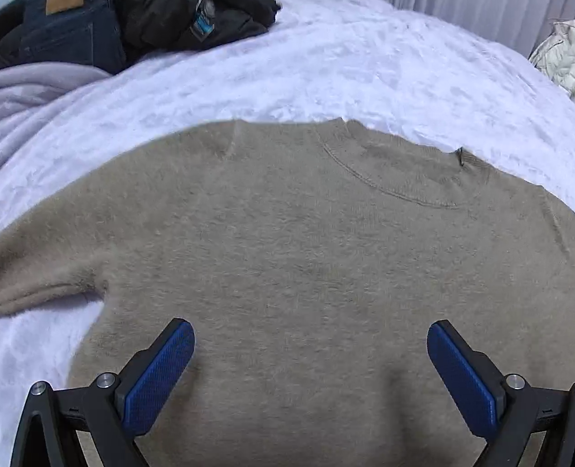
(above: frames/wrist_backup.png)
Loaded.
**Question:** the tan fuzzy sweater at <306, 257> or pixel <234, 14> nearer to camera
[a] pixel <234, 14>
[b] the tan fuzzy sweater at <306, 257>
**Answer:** [b]

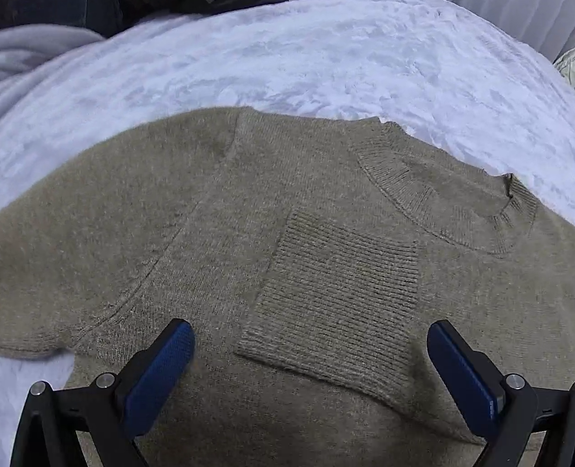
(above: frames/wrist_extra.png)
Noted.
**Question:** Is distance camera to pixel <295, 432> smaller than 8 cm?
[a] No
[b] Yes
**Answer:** [a]

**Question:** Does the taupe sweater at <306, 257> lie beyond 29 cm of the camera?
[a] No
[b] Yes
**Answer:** [a]

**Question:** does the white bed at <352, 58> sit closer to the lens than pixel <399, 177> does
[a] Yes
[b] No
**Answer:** [b]

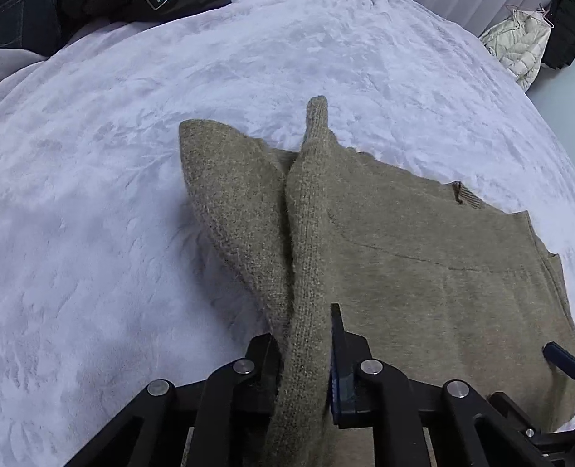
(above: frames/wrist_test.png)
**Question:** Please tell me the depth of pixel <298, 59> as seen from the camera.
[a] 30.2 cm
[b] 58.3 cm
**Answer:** [a]

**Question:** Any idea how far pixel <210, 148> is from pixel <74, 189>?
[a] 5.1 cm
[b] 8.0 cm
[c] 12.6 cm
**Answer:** [c]

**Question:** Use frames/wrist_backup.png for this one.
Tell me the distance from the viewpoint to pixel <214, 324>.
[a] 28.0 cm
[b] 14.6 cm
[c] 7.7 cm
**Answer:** [b]

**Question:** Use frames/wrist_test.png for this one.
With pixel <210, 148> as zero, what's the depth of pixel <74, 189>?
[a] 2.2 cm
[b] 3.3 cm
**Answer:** [a]

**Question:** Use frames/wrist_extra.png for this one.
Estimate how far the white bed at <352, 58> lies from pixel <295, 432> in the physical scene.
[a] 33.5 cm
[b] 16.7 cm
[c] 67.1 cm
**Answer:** [a]

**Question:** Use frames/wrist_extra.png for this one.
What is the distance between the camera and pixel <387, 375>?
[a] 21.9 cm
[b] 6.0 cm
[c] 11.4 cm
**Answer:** [c]

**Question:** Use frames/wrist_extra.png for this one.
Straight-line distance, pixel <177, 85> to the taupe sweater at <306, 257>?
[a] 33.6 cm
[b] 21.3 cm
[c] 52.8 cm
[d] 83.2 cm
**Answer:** [b]

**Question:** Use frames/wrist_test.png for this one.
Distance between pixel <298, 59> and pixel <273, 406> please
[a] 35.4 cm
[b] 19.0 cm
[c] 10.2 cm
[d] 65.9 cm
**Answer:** [a]

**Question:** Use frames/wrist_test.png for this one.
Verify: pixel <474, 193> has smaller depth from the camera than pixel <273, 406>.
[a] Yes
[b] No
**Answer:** [b]

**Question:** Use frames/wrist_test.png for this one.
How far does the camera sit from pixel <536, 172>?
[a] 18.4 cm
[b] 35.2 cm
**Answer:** [b]

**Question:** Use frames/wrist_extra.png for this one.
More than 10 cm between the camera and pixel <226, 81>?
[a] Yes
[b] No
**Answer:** [a]

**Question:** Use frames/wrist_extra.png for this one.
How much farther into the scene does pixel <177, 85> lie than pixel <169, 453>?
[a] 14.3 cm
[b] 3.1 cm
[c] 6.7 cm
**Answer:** [a]

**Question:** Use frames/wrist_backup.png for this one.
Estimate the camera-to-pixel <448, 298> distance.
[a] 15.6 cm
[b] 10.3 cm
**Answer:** [a]

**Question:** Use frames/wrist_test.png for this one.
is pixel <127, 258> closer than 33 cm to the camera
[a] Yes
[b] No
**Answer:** [a]

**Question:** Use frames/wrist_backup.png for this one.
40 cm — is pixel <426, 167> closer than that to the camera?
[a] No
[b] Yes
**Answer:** [b]

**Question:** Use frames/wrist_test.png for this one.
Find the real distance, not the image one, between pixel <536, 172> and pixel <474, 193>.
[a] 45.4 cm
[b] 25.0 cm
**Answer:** [b]

